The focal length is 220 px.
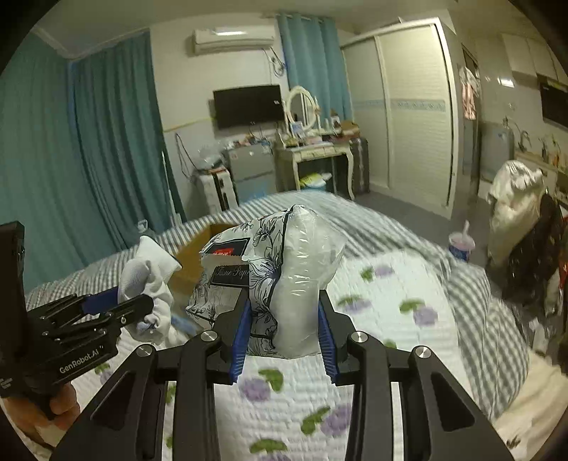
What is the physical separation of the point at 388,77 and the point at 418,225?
5.284 feet

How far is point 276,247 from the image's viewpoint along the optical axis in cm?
12.2

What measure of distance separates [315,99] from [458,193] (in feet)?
6.179

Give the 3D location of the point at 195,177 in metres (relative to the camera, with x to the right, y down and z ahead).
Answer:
(-0.853, -0.593, 1.957)

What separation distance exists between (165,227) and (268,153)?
1.339m

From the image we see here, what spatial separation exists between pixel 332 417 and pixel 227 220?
2.101 feet

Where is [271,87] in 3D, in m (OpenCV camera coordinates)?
(-0.121, -1.603, 1.924)

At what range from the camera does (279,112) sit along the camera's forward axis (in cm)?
209.0

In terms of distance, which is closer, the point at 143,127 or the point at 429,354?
the point at 429,354

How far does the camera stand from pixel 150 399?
0.043 meters

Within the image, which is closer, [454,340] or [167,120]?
[454,340]

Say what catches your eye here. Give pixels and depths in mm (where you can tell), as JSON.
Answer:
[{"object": "sock", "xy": [149, 280], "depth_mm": 189}, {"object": "box", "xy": [199, 245]}, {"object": "drink cup", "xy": [462, 245], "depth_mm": 496}, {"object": "floral-printed tissue paper pack", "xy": [274, 275], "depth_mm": 112}]

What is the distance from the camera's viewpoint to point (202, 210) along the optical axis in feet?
7.173

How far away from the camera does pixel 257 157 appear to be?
189.0cm

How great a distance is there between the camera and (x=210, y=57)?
5.169 ft

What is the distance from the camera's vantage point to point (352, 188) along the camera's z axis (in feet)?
8.109

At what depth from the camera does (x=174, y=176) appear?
194.5cm

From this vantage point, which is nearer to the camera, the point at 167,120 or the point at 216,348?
the point at 216,348
